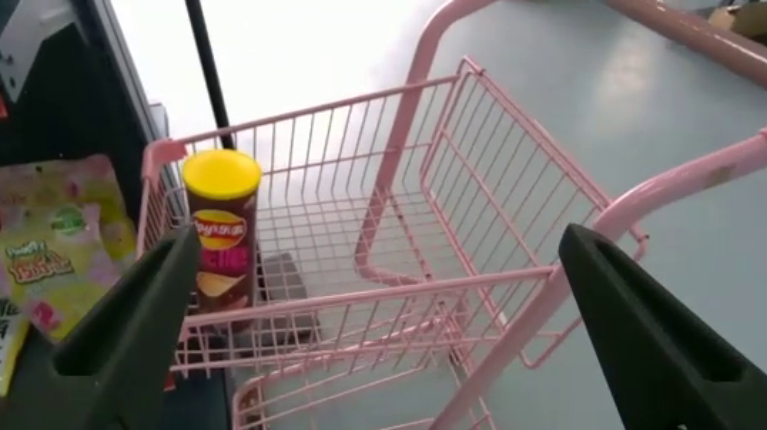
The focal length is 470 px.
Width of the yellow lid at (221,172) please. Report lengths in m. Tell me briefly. Around 0.067 m, I'd say.
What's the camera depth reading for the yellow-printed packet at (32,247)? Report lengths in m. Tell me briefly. Around 0.562 m.
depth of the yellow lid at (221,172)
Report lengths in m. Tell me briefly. Close to 0.410 m.
